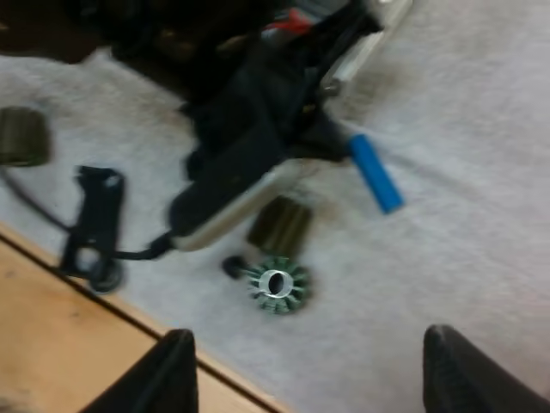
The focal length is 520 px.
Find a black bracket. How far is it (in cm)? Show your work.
Location: (94, 234)
Edge pixels: (90, 285), (93, 168)
Apparent size = √((93 − 90)² + (285 − 168)²) = 117 px
Real size ≈ 9.7 cm
Depth = focal length × real size ÷ apparent size = 520 × 9.7 ÷ 117 = 43.1 cm
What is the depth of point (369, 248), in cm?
39.8
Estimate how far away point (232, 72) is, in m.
0.290
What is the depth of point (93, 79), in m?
0.466
